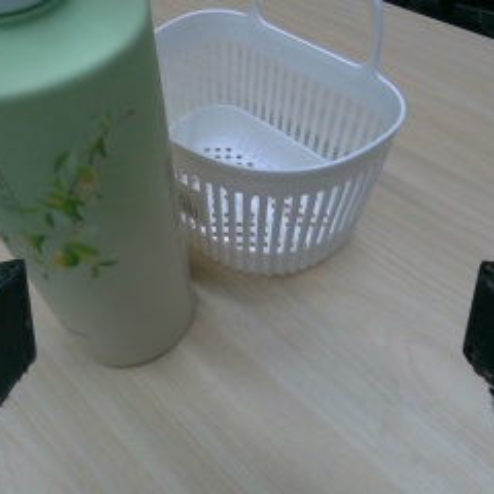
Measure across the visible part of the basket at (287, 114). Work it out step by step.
Actual size ≈ 14.9 cm
Edge pixels: (274, 27), (307, 265)
Size in pixels = √((307 − 274)² + (265 − 27)²) = 240 px
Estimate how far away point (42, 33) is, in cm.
11.8
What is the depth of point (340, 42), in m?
0.449
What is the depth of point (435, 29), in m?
0.455
